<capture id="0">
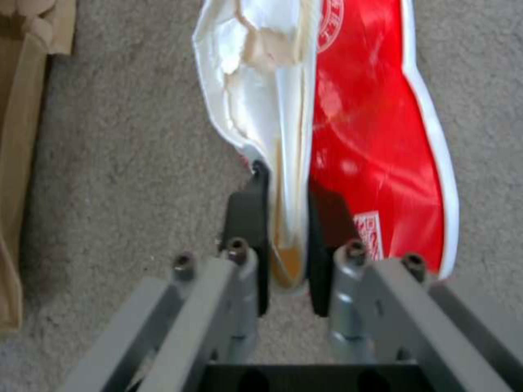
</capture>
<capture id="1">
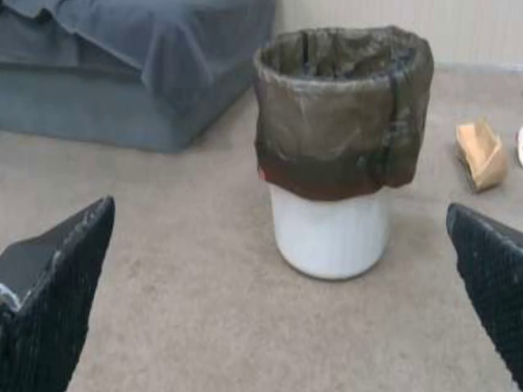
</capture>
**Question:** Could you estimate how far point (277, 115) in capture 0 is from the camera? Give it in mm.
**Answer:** Approximately 110 mm.

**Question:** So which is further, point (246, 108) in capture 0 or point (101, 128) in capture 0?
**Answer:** Point (101, 128) in capture 0.

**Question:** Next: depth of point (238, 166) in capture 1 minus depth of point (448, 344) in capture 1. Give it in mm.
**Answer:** Approximately 428 mm.

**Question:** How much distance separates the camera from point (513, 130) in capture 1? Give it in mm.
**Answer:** Approximately 1054 mm.

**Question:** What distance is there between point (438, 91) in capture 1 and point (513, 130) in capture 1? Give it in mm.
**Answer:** Approximately 276 mm.

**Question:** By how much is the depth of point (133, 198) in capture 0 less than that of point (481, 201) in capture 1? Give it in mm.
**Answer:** 676 mm.

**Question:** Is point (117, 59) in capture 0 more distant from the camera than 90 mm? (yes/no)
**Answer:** Yes.

